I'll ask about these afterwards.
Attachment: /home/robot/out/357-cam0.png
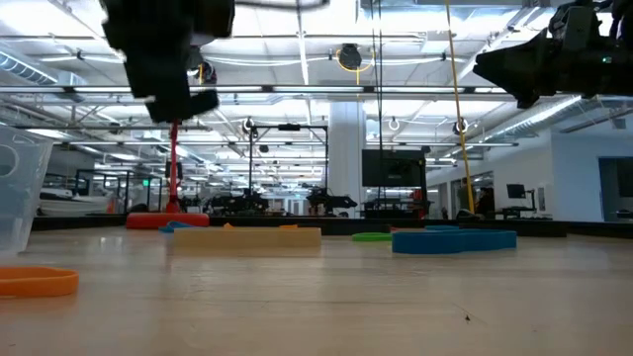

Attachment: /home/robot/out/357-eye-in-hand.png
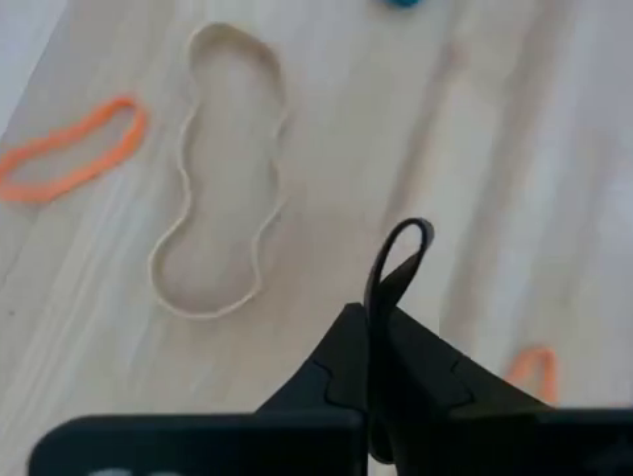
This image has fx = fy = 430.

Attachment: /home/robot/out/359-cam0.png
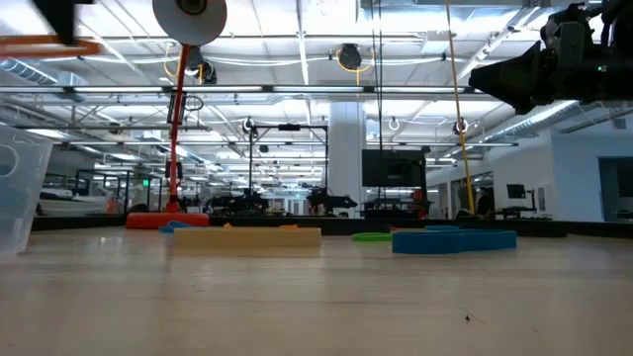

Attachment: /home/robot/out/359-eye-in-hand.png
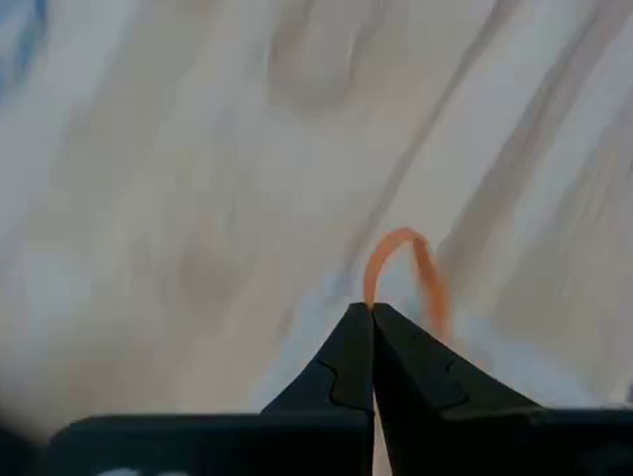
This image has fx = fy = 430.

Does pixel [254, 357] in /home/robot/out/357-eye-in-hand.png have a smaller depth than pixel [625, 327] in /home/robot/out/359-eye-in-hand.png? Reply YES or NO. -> YES
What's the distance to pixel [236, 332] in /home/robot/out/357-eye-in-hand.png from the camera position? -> Roughly 21.1 cm
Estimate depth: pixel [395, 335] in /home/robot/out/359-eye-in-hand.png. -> Roughly 8.5 cm
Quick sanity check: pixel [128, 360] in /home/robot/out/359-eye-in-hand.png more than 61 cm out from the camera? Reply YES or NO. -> NO
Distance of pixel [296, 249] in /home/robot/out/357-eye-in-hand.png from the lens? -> Roughly 22.0 cm
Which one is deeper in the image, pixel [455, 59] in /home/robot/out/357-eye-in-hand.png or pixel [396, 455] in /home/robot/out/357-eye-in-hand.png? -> Pixel [455, 59] in /home/robot/out/357-eye-in-hand.png
